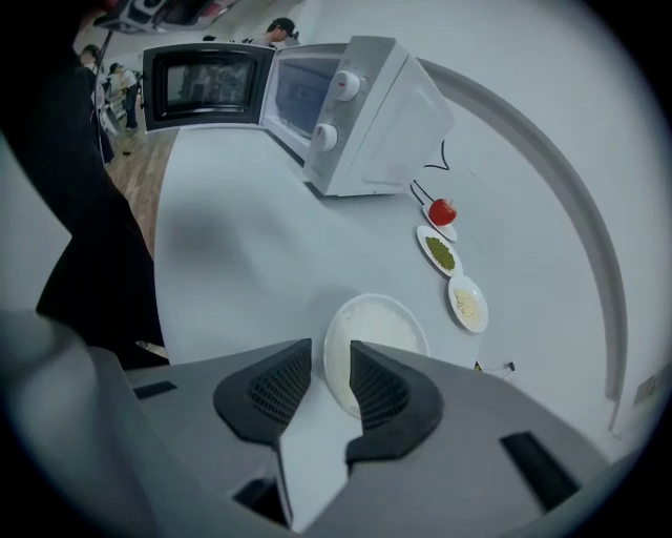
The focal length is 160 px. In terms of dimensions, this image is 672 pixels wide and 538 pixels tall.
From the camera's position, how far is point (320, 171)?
0.231 metres

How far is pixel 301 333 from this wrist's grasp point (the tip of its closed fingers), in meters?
0.041

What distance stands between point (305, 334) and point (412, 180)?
452 millimetres

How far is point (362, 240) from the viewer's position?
9.76 inches

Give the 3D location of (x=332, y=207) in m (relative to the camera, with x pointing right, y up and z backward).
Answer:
(-0.004, 0.102, -0.266)

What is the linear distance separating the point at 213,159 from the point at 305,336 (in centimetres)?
36.0

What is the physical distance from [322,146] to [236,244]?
0.174m

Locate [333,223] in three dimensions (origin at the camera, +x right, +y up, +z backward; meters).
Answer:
(-0.002, 0.067, -0.244)

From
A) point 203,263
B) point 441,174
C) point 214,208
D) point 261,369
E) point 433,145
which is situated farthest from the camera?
point 441,174

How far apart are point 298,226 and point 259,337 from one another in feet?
0.486

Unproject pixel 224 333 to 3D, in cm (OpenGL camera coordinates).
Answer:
(-9.4, -5.8, -11.3)

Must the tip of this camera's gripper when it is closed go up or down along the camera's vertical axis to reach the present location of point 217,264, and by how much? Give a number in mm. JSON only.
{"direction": "up", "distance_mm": 55}

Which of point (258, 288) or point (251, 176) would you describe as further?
point (251, 176)

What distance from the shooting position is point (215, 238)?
0.156 m

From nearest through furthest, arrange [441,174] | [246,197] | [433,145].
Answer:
[246,197] → [433,145] → [441,174]

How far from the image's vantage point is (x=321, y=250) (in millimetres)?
205

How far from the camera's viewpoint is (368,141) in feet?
0.613

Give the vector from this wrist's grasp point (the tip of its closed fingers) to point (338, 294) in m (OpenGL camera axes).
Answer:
(0.012, 0.020, -0.071)

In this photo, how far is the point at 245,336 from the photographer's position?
0.392ft

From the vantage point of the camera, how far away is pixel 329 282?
0.597 ft

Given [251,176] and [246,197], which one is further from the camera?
[251,176]

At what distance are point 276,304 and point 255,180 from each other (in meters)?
0.220

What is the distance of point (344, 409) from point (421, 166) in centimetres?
49.4

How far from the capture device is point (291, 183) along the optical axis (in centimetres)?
26.5

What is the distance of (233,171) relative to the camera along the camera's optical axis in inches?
9.04

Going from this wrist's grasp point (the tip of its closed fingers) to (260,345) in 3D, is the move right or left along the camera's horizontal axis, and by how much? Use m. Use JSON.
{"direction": "left", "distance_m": 0.056}

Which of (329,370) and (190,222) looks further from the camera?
(190,222)
